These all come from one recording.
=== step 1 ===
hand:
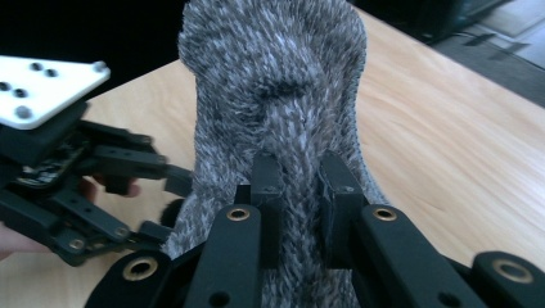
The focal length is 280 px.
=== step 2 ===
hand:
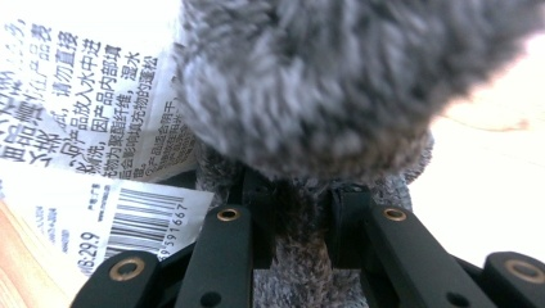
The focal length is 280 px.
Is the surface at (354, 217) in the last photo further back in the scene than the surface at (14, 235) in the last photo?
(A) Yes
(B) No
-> (B) No
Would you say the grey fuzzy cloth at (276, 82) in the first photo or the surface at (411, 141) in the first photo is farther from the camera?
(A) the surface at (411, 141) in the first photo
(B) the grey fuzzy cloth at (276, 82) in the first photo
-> (A) the surface at (411, 141) in the first photo
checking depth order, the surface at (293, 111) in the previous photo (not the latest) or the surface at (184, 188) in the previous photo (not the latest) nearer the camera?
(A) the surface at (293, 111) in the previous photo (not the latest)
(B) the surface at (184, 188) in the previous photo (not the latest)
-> (A) the surface at (293, 111) in the previous photo (not the latest)
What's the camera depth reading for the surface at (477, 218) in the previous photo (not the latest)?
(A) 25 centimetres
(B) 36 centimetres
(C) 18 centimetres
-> (A) 25 centimetres
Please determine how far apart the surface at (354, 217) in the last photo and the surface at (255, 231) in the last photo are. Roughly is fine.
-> 3 centimetres.
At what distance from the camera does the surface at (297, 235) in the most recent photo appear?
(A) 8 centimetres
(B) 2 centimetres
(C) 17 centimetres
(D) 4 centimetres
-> (A) 8 centimetres
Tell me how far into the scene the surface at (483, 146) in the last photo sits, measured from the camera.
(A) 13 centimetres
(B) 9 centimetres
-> (A) 13 centimetres
